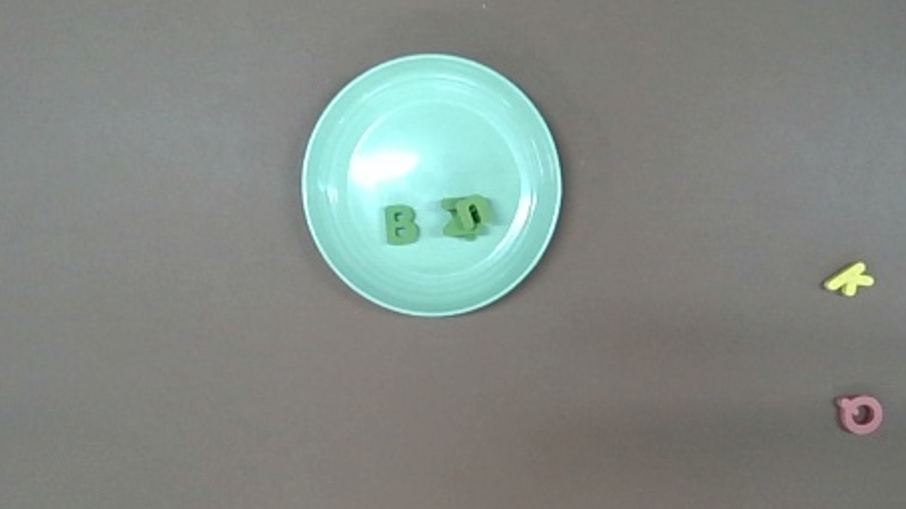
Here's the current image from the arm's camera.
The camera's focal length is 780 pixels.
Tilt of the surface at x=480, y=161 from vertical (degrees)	89°
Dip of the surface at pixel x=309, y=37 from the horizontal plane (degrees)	0°
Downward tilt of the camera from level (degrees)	87°
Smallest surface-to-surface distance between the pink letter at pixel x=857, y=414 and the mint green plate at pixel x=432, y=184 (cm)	27.8cm
